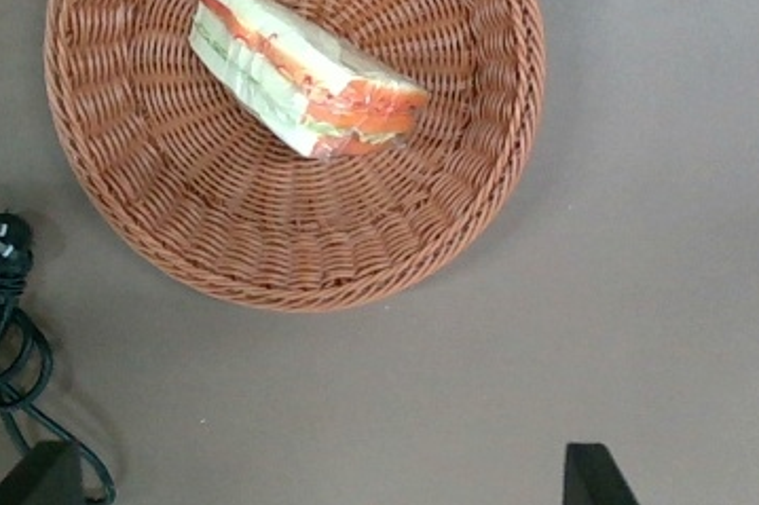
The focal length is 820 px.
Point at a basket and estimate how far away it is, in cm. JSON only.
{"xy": [132, 182], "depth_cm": 51.5}
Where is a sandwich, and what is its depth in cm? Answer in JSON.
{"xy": [301, 68], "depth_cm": 41.9}
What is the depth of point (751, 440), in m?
0.577
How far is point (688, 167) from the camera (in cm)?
53.5
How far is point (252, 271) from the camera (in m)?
0.520
